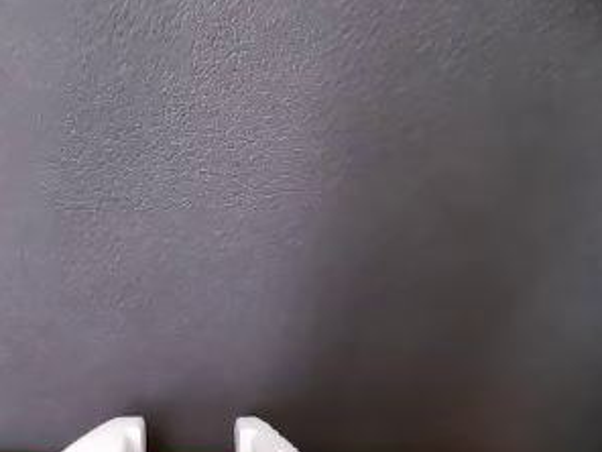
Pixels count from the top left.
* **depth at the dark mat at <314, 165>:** 9 cm
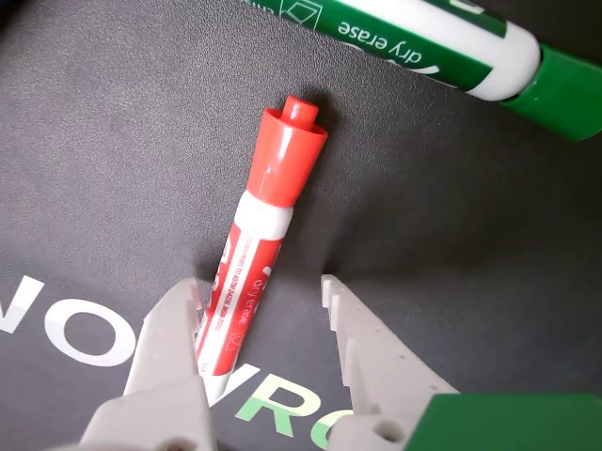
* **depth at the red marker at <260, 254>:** 8 cm
